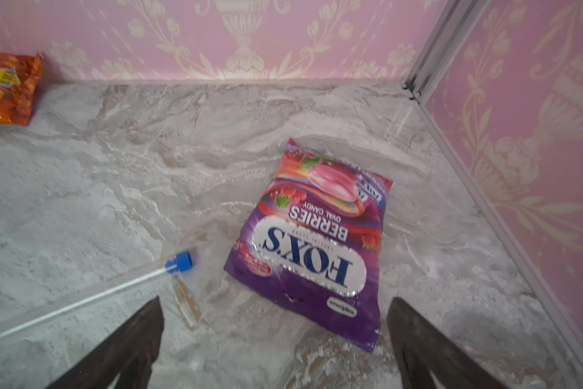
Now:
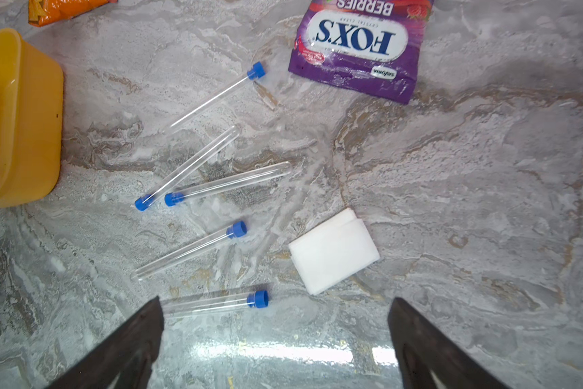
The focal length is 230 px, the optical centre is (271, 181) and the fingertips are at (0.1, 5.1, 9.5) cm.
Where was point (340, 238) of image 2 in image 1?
out of view
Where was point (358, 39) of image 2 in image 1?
[312, 260]
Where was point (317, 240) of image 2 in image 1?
out of view
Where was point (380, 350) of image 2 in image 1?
out of view
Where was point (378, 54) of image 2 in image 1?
[335, 283]
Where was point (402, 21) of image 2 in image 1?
[358, 251]
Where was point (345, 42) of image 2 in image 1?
[297, 259]
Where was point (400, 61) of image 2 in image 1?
[361, 298]
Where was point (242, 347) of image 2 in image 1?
out of view
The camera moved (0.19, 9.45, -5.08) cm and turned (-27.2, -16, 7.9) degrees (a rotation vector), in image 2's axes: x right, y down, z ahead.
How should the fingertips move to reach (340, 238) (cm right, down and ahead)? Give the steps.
Same point in image 1: out of view, so can't triangulate
Estimated depth ~ 22.8 cm
Right of the camera ~ 6.8 cm
Down from the camera ~ 5.3 cm
Offset = (right, down, depth) - fingertips = (6.8, 5.3, 22.8) - (0.1, 5.1, 9.5) = (6.7, 0.2, 13.3) cm
Between the fingers? no
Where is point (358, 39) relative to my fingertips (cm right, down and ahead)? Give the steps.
Same point in image 1: (312, 260)
Lens distortion: small, but non-square pixels can throw off triangulation
Estimated depth ~ 23.2 cm
Right of the camera ~ 8.7 cm
Down from the camera ~ -13.3 cm
Offset = (right, down, depth) - fingertips = (8.7, -13.3, 23.2) - (0.1, 5.1, 9.5) = (8.6, -18.4, 13.7) cm
Between the fingers? no
